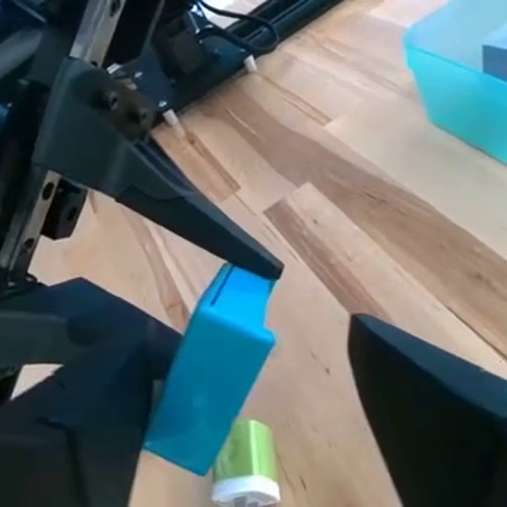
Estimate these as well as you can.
### How wide is the light-blue block at (228, 340) from the gripper's point of view? Reply in plain English.
About 1.7 cm, judging by the image.

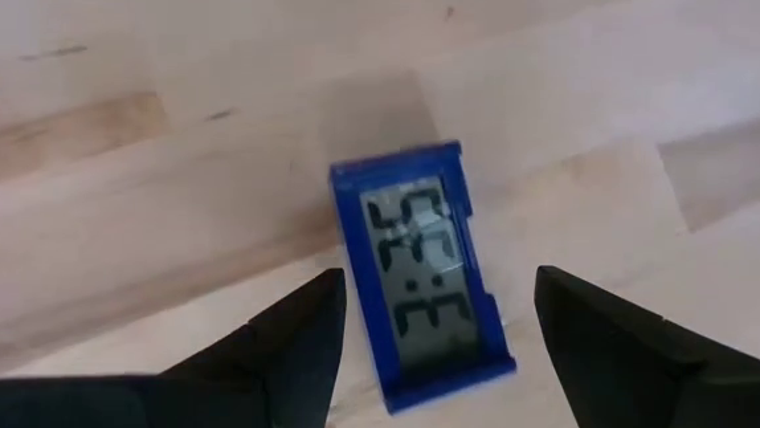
### How wide is the small blue digital clock from the gripper's point of view? Reply in plain English.
About 3.1 cm, judging by the image.

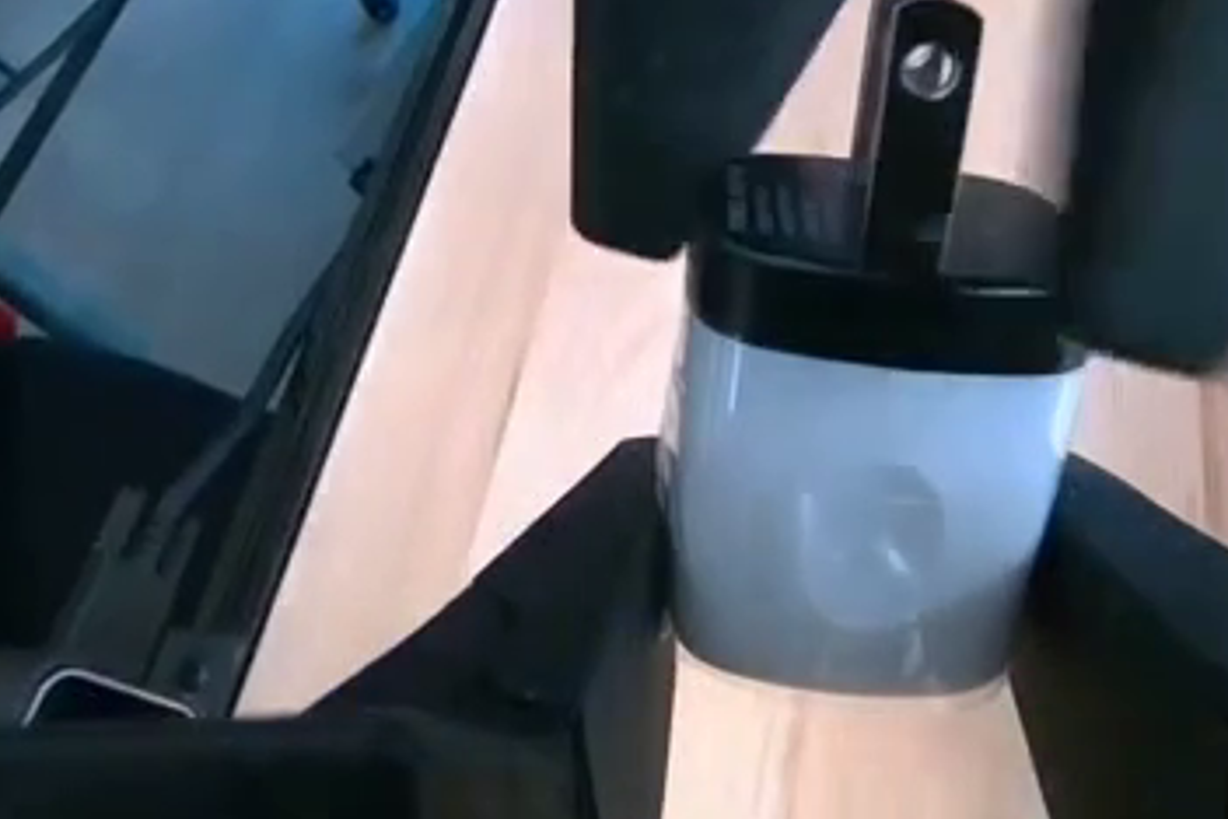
### How wide is the white charger block at (855, 477) from the gripper's point of view? Reply in plain English.
About 2.8 cm, judging by the image.

